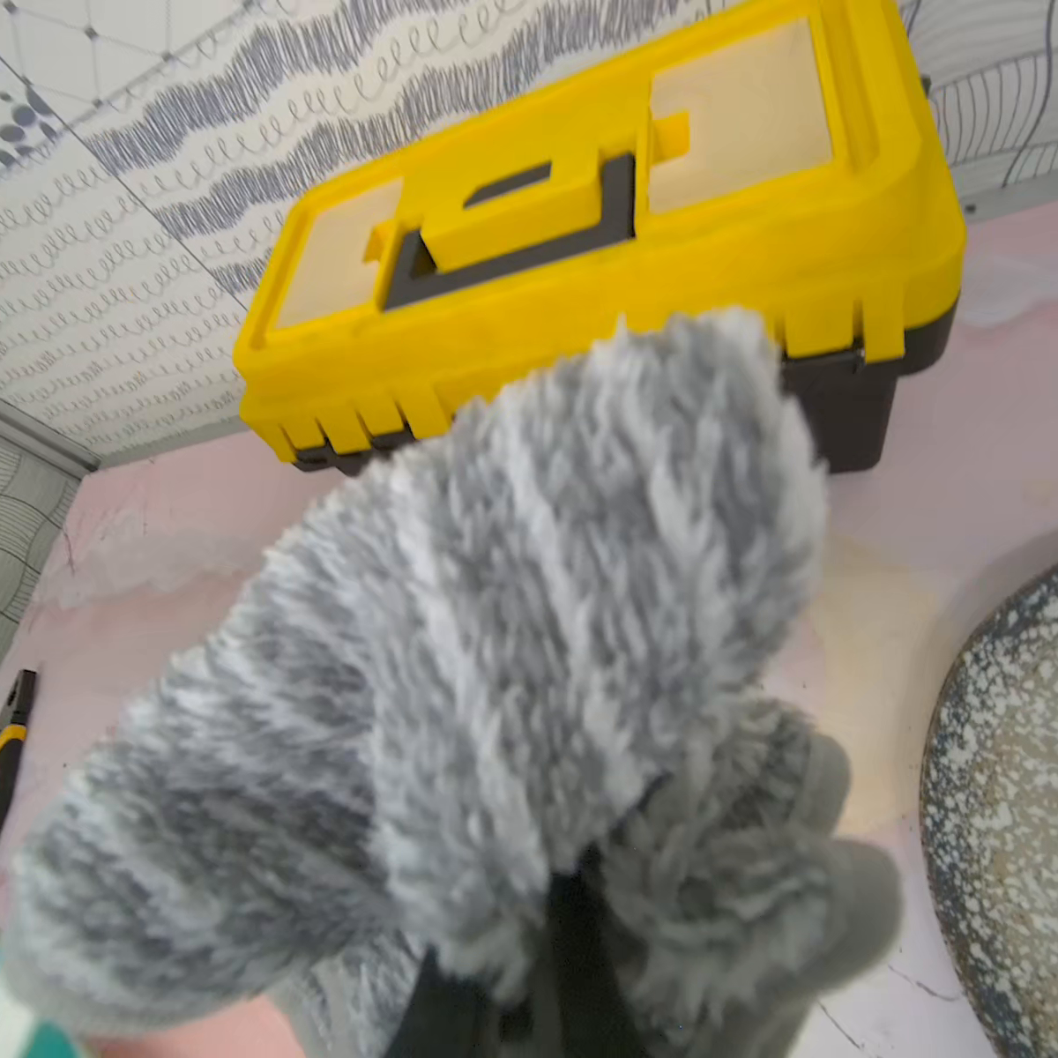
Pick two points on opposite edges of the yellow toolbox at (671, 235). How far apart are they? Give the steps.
True size ≈ 35.2 cm
Opposite edges: (280, 237), (965, 234)
Size in pixels = √((965 - 280)² + (237 - 234)²) = 685 px
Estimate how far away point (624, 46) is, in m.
0.345
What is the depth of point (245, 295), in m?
0.527
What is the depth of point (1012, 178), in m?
0.391
